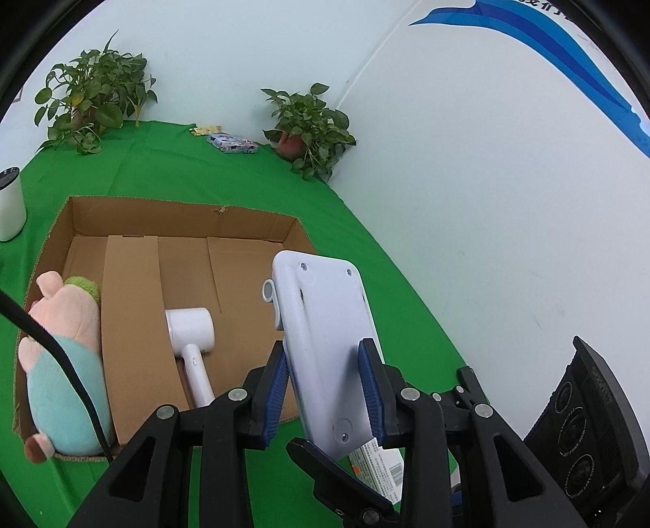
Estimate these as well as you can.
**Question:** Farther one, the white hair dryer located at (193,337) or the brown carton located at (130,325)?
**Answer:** The white hair dryer

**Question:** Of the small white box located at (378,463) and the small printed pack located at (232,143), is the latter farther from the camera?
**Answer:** Yes

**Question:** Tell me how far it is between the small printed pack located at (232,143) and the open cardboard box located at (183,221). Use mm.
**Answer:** 600 mm

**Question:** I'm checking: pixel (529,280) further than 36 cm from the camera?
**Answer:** Yes

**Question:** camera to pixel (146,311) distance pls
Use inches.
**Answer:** 8.7 in

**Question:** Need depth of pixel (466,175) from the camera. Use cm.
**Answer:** 63.7 cm

